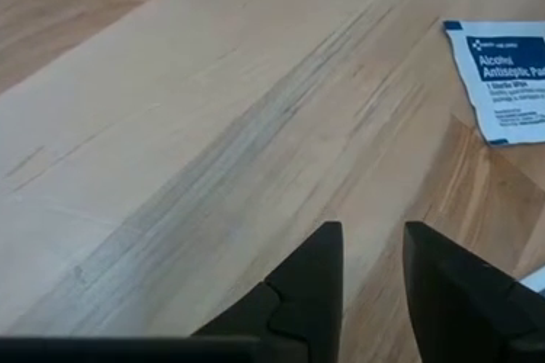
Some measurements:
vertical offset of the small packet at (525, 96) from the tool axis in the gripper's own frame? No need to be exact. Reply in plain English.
A correction of 21 mm up.
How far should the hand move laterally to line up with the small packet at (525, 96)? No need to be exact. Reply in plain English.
Close to 58 mm to the right.
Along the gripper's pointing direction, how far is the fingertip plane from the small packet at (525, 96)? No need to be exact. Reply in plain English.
Roughly 68 mm ahead of the tips.
